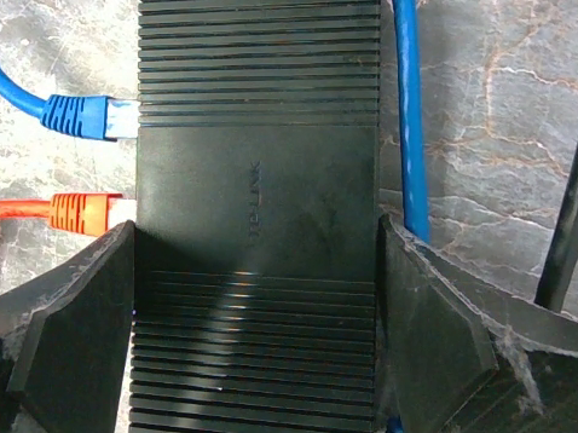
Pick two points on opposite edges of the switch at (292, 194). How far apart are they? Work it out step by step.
Actual size ≈ 6.3 cm
Edge pixels: (137, 194), (376, 195)
Size in the image = √((376 - 137)² + (195 - 194)²) = 239 px
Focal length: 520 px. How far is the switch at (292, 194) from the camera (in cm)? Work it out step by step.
Depth = focal length · actual size / size in the image = 520 · 6.3 / 239 = 13.7 cm
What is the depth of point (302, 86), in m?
0.13
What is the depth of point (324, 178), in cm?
13.2
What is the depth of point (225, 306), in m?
0.14
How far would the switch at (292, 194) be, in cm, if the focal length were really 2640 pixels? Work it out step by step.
Depth = focal length · actual size / size in the image = 2640 · 6.3 / 239 = 69.6 cm
